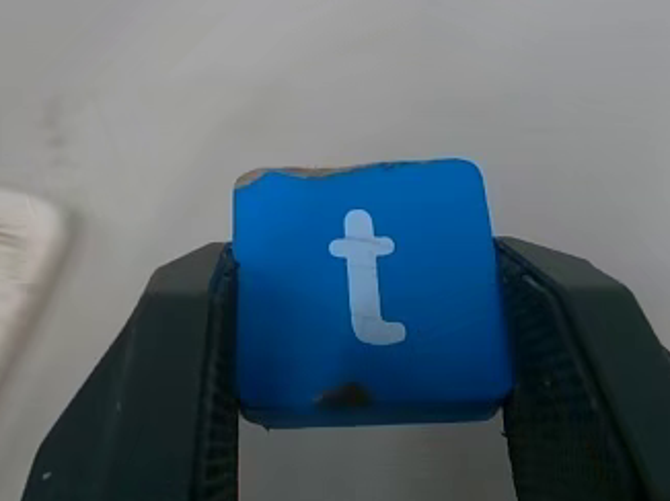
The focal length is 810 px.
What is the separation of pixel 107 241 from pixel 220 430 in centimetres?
7.2

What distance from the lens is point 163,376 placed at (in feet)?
0.227

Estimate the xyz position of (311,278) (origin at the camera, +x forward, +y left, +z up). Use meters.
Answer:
(0.092, 0.003, -0.003)

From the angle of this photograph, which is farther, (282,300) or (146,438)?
(282,300)

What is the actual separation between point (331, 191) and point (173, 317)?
29 mm

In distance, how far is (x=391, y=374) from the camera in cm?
8.7

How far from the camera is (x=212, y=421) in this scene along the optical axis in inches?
2.66

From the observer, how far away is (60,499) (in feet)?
0.204

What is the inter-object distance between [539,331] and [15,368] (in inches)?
3.14

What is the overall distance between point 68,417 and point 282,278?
3.1 cm

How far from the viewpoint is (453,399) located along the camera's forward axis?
0.087 meters

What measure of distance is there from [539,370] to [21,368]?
0.078m

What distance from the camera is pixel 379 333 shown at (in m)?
0.089

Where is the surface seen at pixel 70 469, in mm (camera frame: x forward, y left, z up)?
(64, 21, -17)

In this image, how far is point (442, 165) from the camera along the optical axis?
0.100 metres

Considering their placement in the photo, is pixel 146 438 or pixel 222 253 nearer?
pixel 146 438

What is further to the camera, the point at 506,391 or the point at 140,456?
the point at 506,391

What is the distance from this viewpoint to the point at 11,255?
0.133 meters

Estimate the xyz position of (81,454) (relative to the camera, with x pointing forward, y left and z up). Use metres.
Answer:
(0.065, 0.020, -0.016)

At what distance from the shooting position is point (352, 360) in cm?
8.7

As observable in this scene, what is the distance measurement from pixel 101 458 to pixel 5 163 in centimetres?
9.7
